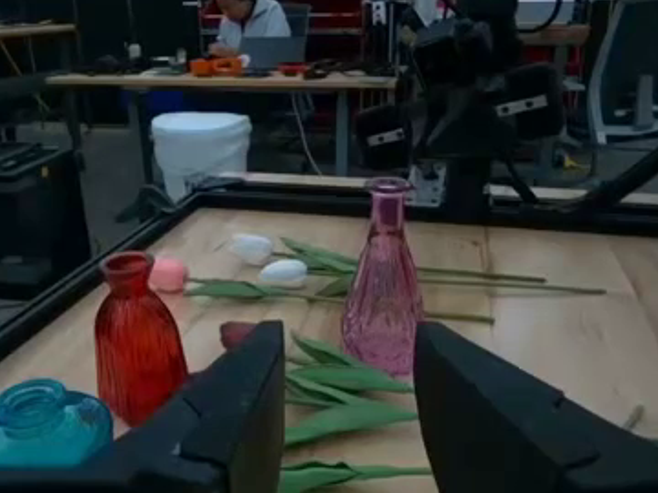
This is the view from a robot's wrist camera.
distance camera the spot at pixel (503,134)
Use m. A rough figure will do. Roughly 0.53 meters
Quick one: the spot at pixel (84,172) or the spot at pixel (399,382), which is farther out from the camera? The spot at pixel (84,172)
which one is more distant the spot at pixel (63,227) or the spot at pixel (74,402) The spot at pixel (63,227)
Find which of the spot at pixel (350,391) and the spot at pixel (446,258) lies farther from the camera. The spot at pixel (446,258)
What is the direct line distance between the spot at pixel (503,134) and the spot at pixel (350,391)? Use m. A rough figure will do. Roughly 0.26 meters
